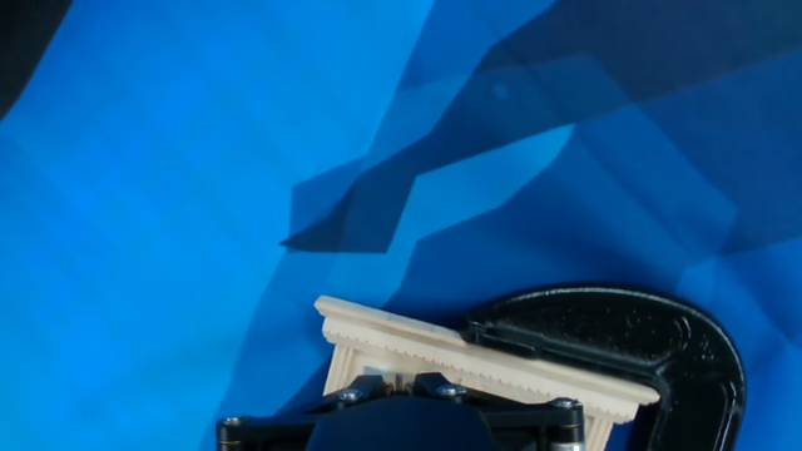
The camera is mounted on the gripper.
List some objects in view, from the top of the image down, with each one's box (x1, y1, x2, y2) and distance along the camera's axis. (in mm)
1. black metal c-clamp: [462, 286, 746, 451]; 269 mm
2. beige miniature building facade: [316, 297, 659, 451]; 276 mm

